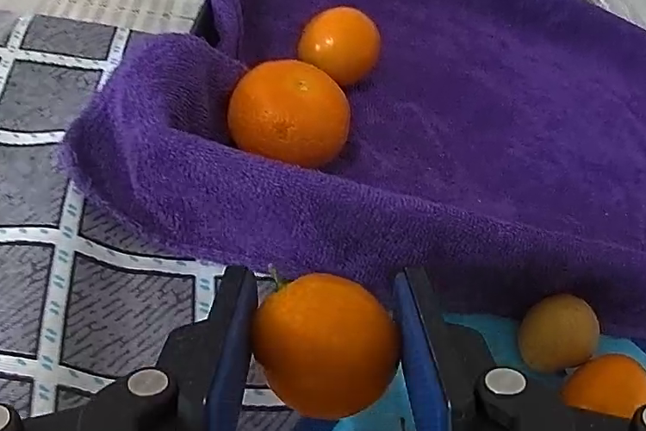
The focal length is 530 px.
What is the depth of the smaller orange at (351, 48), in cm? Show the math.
Real size ≈ 3.1 cm
Opposite edges: (309, 21), (375, 64)
Size in the image = √((375 - 309)² + (64 - 21)²) = 79 px
Depth = focal length × real size / size in the image = 530 × 3.1 / 79 = 20.8 cm
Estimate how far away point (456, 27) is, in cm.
29.0
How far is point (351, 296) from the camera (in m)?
0.107
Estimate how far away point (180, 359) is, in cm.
8.3
